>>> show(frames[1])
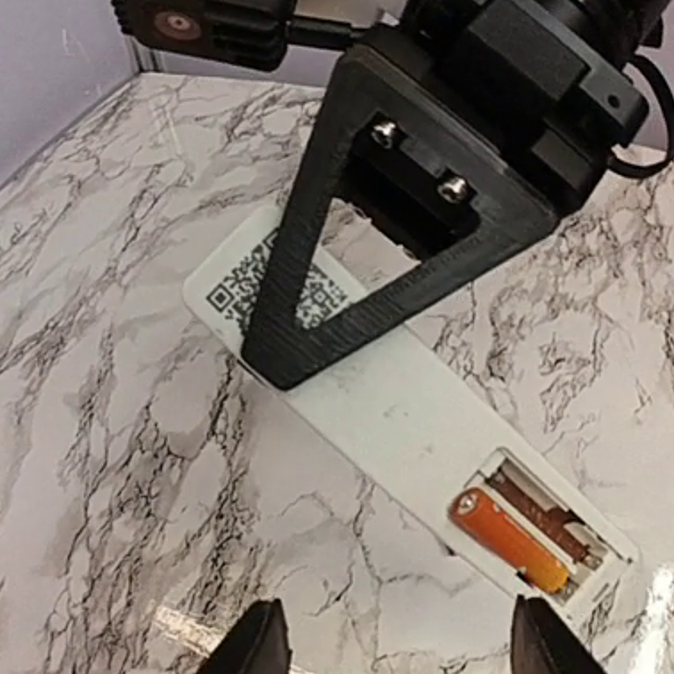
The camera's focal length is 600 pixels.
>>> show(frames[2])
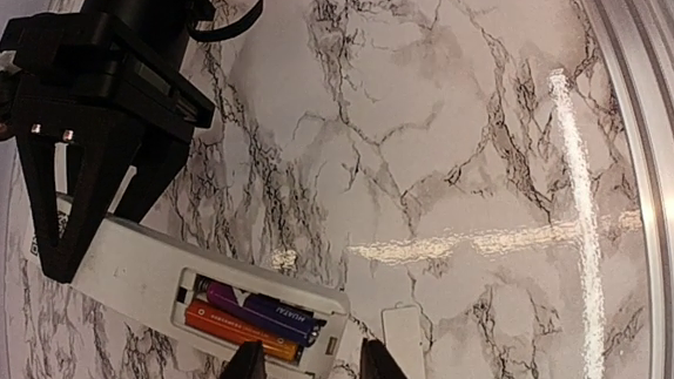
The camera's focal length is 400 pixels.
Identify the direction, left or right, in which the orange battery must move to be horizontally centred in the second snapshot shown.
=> right
